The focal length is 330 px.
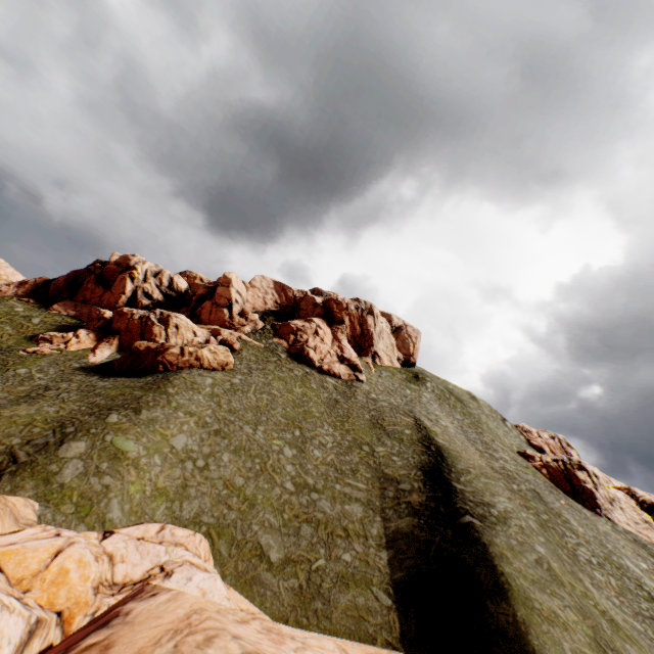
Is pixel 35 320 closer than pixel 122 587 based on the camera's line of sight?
No

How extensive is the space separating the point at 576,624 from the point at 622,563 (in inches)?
879

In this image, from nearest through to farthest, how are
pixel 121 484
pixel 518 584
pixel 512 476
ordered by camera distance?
pixel 518 584
pixel 121 484
pixel 512 476

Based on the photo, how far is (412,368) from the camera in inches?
2670

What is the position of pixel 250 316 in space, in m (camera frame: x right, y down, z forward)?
(-12.06, -1.70, 51.81)

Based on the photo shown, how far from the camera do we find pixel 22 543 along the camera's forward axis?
986cm

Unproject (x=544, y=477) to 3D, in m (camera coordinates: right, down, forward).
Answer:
(29.63, 20.57, 44.62)

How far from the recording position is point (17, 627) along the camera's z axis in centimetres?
665

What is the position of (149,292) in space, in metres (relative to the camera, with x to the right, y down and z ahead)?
(-27.40, -5.29, 50.53)

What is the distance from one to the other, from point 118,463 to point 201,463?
531cm

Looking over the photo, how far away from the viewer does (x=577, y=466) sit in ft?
158

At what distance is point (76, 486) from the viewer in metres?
17.5

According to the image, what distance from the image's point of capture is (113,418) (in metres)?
22.7

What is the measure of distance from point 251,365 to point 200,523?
21544 mm

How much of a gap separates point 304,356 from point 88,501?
102 feet

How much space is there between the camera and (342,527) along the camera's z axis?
867 inches

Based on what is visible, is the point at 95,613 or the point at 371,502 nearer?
the point at 95,613

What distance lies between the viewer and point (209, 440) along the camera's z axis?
2547 centimetres

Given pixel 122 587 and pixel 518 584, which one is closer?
pixel 122 587

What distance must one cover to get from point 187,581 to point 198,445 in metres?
13.9

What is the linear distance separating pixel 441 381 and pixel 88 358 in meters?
60.2

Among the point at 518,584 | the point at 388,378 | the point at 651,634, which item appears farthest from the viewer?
the point at 388,378

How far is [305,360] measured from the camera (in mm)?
46625
